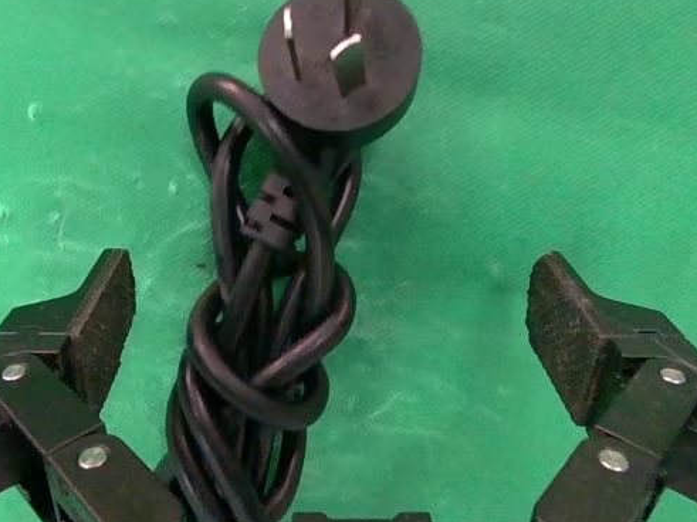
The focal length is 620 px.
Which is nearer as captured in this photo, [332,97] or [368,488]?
[332,97]

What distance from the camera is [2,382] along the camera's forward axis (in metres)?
0.100

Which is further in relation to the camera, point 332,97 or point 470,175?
point 470,175

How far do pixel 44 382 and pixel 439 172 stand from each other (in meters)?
0.118

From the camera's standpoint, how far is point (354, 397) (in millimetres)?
185

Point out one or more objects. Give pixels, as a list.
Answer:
- power cord [259,332]

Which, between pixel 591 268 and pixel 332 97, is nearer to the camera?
pixel 332 97

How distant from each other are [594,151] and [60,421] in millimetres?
154

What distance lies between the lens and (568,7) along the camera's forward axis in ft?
0.569

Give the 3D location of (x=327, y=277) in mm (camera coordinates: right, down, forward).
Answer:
(-5, 4, 146)

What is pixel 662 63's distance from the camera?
0.178 m

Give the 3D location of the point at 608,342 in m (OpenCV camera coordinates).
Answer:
(0.050, 0.016, 0.125)

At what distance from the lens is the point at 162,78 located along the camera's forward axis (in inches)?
6.56

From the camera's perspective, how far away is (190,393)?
148 mm

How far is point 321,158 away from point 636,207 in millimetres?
98

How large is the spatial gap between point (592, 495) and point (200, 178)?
4.96 inches

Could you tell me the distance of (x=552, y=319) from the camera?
147 mm

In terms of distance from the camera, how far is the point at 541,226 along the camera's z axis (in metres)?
0.182
